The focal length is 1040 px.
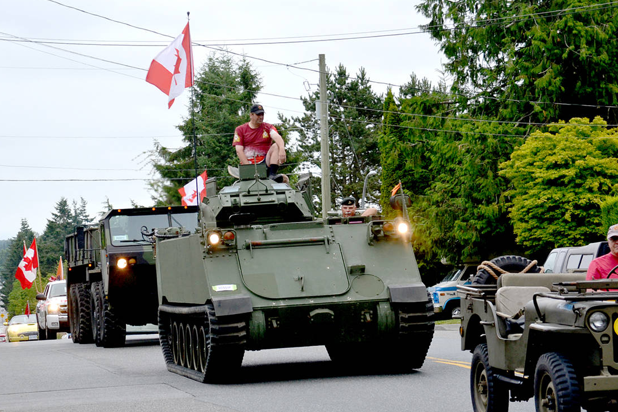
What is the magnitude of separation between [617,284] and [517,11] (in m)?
33.3

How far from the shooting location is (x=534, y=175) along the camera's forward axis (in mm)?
32519

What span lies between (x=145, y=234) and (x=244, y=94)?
137 ft

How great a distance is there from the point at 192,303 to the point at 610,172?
2097 centimetres

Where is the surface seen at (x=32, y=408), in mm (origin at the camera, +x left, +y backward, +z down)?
(3022, -11320, 2211)

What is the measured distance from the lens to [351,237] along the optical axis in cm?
1362

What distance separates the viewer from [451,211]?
40304mm

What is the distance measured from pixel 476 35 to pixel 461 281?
36.0 ft

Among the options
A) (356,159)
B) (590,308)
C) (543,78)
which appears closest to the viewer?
(590,308)

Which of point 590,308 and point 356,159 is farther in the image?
point 356,159

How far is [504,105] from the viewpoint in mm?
38943

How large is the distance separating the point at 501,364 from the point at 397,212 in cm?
645

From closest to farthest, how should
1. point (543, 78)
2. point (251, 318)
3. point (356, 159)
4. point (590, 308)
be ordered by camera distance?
1. point (590, 308)
2. point (251, 318)
3. point (543, 78)
4. point (356, 159)

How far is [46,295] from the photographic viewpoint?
34.7 m

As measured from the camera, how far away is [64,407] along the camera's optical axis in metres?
11.2

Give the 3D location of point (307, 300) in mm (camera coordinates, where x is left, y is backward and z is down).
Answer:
(14, -12719, 1168)

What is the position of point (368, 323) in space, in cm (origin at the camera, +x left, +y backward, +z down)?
(-74, -1293, 147)

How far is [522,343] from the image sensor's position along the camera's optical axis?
745 cm

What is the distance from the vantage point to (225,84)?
63.5 meters

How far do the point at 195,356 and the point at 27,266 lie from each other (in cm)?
3609

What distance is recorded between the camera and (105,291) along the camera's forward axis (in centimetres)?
2202

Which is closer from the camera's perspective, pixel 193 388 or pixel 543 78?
pixel 193 388

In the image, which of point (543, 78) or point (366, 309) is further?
point (543, 78)
